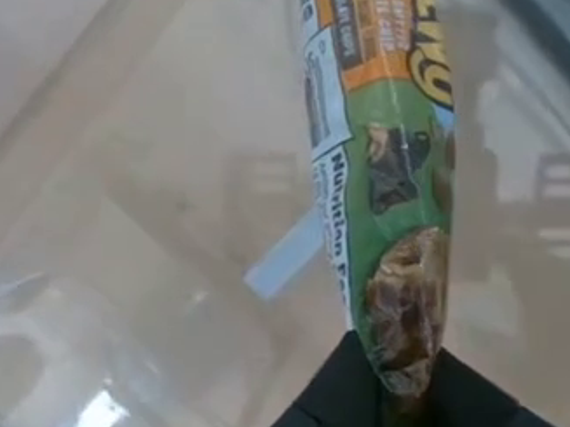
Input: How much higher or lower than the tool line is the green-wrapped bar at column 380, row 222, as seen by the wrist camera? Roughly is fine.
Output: Up by 3 cm
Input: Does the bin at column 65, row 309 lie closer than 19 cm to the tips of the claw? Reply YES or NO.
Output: YES
